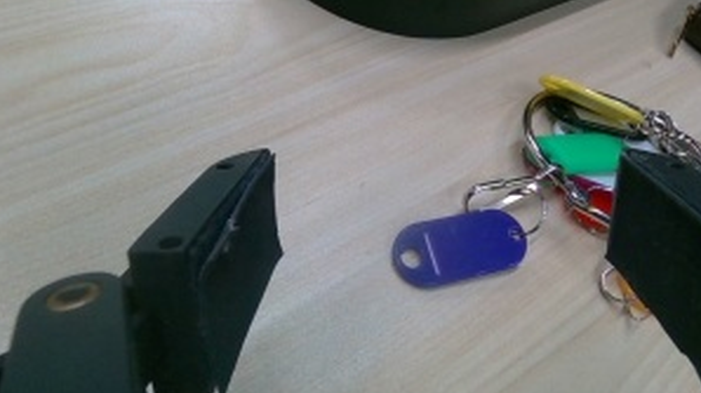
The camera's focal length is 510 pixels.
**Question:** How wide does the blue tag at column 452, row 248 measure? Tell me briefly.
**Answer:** About 2.0 cm across.

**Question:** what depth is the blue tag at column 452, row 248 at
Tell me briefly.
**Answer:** I'd say 16.6 cm.

